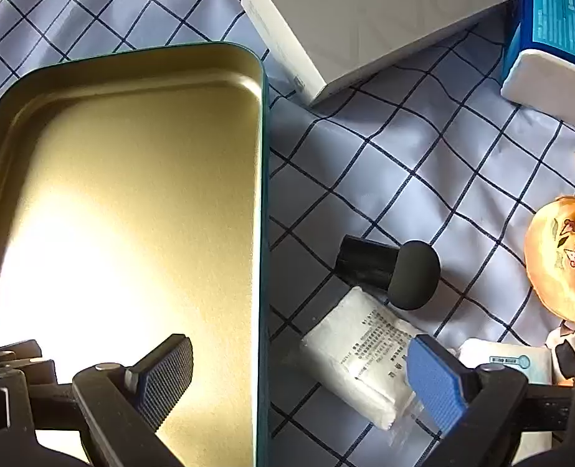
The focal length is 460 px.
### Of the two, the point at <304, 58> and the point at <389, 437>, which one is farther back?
the point at <304, 58>

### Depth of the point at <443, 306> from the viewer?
25.6 centimetres

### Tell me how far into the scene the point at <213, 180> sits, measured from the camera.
28.4 centimetres

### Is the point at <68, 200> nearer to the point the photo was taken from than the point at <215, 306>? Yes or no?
no

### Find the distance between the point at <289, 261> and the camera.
26.3 centimetres

